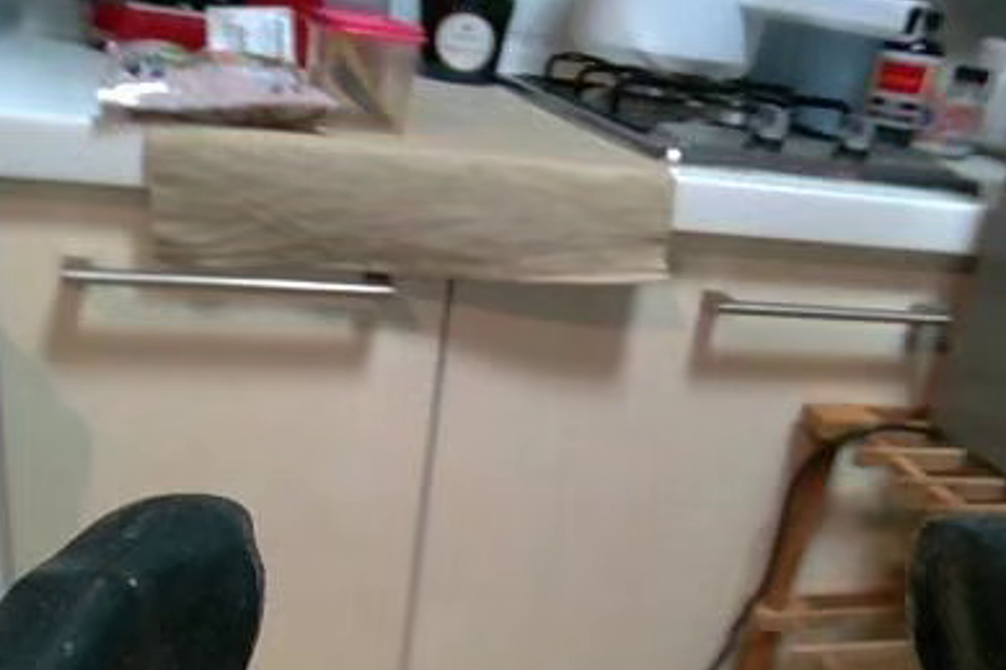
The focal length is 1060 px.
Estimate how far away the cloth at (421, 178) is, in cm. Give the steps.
Physical size ≈ 32.8 cm
Endpoints: (145, 167), (670, 189)
Size in pixels = √((670 − 145)² + (189 − 167)²) = 525 px
Distance from the camera = focal length × physical size / size in pixels = 1060 × 32.8 / 525 = 66.2 cm
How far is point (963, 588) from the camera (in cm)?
9.5
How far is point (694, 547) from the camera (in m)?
0.87
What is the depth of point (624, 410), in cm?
78.9
